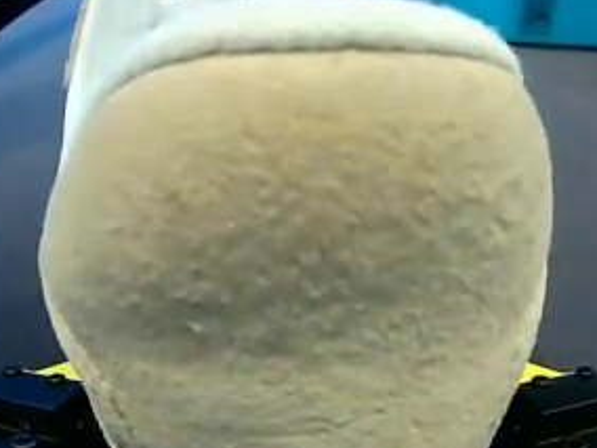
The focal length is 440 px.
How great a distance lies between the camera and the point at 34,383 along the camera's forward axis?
0.073m

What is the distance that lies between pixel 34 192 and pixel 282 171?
0.224 m

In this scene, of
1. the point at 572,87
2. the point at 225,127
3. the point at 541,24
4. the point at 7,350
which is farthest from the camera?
the point at 541,24

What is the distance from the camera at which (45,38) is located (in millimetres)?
463

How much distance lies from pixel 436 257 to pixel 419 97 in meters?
0.018

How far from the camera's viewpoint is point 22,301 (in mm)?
158

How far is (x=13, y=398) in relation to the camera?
66mm

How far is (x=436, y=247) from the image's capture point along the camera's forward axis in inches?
1.86

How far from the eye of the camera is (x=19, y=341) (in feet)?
0.469

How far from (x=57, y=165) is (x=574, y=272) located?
277mm

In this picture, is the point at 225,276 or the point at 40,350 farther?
the point at 40,350

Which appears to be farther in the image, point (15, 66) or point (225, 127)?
point (15, 66)

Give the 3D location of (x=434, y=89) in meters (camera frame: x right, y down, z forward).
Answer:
(0.014, -0.014, 0.043)

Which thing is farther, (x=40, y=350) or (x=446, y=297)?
(x=40, y=350)

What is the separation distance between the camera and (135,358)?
0.052 meters

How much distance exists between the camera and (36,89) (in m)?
0.327

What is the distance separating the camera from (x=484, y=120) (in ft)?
0.147

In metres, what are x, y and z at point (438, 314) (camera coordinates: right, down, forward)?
(0.017, 0.011, 0.051)

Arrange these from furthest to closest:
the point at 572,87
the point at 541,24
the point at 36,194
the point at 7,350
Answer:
the point at 541,24 > the point at 572,87 > the point at 36,194 > the point at 7,350

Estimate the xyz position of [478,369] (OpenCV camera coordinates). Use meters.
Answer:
(0.024, 0.020, 0.055)

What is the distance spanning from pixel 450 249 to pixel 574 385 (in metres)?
0.054

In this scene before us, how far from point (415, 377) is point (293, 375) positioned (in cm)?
1.6

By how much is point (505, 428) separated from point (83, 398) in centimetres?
8.3
